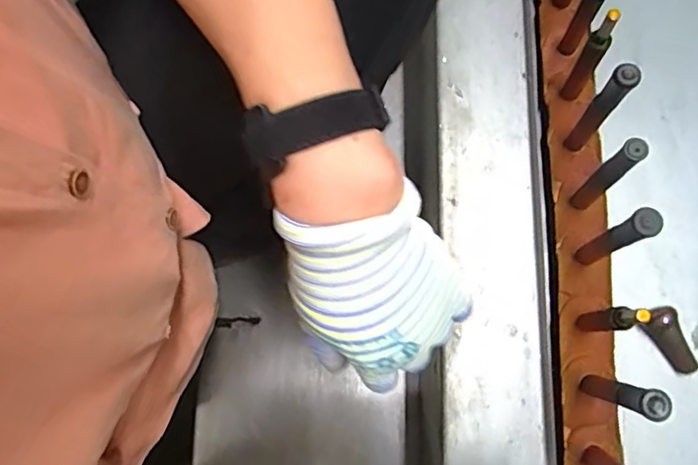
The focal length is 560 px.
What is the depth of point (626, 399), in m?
0.400
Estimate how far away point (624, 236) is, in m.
0.422
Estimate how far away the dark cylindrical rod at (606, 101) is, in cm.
44.5
